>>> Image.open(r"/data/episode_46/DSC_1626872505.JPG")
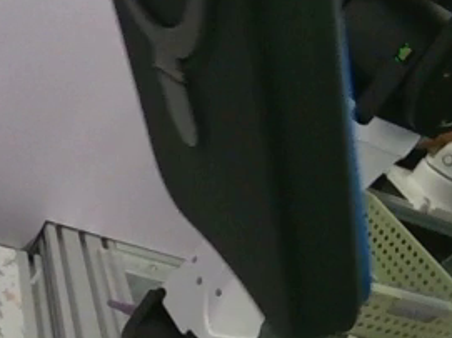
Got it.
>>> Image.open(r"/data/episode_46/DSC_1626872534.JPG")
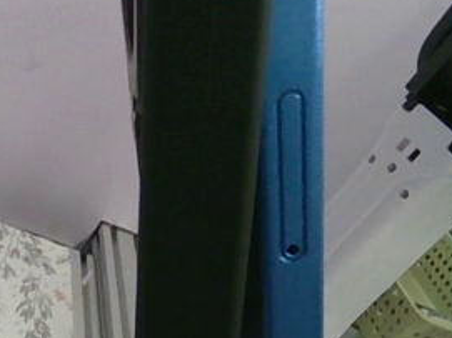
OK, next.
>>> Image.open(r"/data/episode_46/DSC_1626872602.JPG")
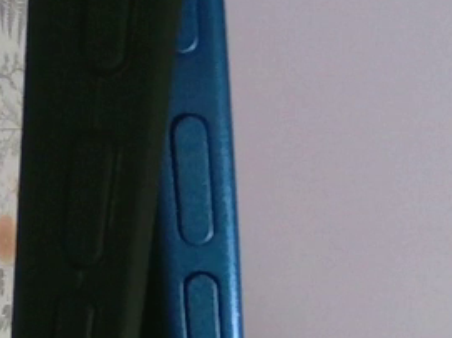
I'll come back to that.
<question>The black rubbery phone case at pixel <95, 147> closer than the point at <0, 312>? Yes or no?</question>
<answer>yes</answer>
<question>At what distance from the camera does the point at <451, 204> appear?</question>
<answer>Somewhere near 73.9 centimetres.</answer>
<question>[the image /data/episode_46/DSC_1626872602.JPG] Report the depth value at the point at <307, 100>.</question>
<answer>The camera is 75.6 centimetres from the point at <307, 100>.</answer>
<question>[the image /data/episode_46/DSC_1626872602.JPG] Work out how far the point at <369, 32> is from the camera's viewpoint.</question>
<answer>74.6 centimetres, roughly.</answer>
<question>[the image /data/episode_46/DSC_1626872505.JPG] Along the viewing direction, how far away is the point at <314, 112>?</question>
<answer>Estimated at 10.4 centimetres.</answer>
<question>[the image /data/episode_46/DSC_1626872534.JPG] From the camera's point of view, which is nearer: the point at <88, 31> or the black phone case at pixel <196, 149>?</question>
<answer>I'd say the black phone case at pixel <196, 149>.</answer>
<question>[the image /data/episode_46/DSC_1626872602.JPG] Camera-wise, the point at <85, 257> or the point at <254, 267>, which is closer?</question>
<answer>The nearer one is the point at <85, 257>.</answer>
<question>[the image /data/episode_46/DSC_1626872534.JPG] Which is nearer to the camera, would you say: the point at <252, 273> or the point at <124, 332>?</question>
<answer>I'd say the point at <252, 273>.</answer>
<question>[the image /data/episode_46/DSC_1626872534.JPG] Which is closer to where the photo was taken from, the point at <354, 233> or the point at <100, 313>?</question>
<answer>Looks like the point at <354, 233>.</answer>
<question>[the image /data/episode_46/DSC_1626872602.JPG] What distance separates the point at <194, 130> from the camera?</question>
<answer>The point at <194, 130> sits about 7.7 centimetres away.</answer>
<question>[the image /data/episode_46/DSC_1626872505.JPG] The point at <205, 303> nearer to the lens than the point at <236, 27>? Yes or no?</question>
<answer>no</answer>
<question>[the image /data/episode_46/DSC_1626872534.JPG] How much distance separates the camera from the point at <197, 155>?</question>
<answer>About 7.8 centimetres.</answer>
